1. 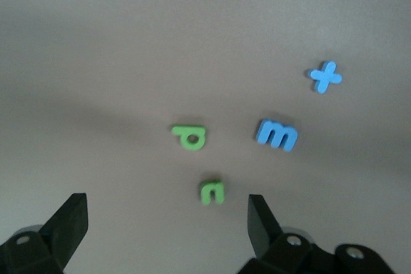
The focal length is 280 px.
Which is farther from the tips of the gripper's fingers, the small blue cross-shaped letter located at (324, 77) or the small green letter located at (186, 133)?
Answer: small blue cross-shaped letter
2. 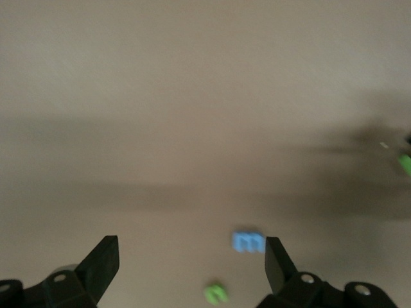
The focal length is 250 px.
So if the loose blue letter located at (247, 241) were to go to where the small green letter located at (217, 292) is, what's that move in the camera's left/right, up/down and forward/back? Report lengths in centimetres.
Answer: left by 3.8, down by 7.6 and forward by 1.7
